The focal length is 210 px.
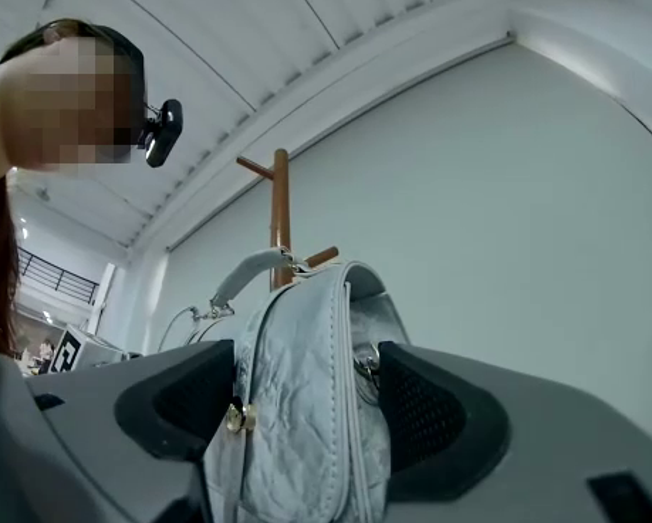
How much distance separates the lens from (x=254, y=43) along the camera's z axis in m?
0.854

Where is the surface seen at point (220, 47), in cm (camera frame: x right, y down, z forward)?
(-60.7, -127.3, 82.5)

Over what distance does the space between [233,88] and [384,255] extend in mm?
1408

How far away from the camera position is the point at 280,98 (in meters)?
1.120

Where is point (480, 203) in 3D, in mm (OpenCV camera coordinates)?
(514, -176, 622)

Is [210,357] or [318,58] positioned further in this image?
[318,58]

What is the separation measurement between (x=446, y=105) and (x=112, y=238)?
141.66 inches

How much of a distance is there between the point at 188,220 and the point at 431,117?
1952mm

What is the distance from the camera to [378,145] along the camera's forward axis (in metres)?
0.940

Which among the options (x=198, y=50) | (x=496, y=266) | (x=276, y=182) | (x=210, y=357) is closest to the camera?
(x=210, y=357)

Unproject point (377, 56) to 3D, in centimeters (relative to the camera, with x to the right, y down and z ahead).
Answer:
(32.4, -114.6, 89.8)

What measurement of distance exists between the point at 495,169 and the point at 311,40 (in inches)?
48.81

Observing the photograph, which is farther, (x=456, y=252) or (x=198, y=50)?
(x=198, y=50)

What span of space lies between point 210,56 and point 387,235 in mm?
1466

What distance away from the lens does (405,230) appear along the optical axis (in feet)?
2.420

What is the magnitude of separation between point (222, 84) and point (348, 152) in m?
0.985

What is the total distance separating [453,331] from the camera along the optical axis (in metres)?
0.557

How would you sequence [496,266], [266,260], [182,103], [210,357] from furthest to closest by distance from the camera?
1. [182,103]
2. [496,266]
3. [266,260]
4. [210,357]

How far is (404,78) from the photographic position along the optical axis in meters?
0.932

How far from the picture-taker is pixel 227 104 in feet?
3.787

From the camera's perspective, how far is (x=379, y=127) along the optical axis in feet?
3.207

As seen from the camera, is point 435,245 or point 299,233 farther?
point 299,233

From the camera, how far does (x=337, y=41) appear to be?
3.046 ft
